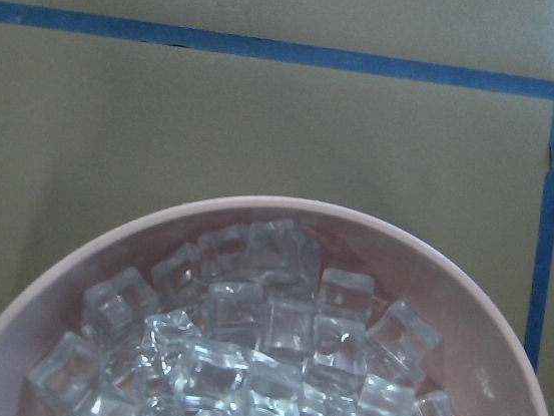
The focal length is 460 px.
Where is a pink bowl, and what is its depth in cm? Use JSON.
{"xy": [480, 366], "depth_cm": 17.2}
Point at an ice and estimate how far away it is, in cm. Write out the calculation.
Pixel: (66, 376)
Edges: (48, 355), (90, 391)
Apparent size = sqrt((90 - 48)^2 + (391 - 355)^2) = 55 px
Physical size ≈ 2.2 cm
Distance from the camera = focal length * physical size / apparent size = 460 * 2.2 / 55 = 18.4 cm
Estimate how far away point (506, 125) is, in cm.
25.4
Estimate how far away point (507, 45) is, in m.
0.25
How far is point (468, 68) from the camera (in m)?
0.25
